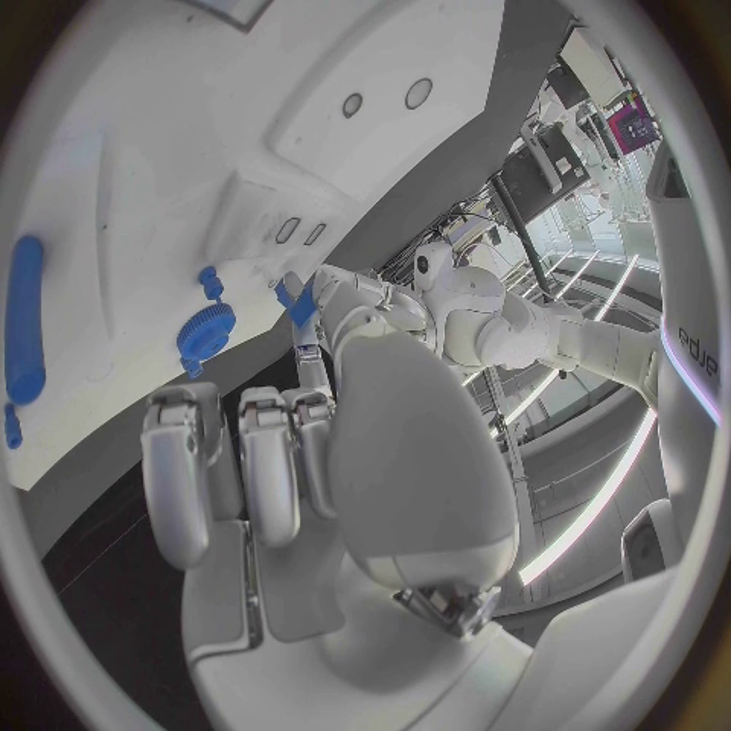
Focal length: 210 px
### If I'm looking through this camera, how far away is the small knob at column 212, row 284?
It's roughly 117 millimeters from the lens.

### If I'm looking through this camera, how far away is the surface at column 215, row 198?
It's roughly 78 millimeters from the lens.

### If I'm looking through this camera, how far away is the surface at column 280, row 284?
It's roughly 214 millimeters from the lens.

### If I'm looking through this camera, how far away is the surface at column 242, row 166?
It's roughly 75 millimeters from the lens.

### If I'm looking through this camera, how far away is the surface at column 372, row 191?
It's roughly 172 millimeters from the lens.

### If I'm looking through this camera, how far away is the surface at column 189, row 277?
It's roughly 106 millimeters from the lens.

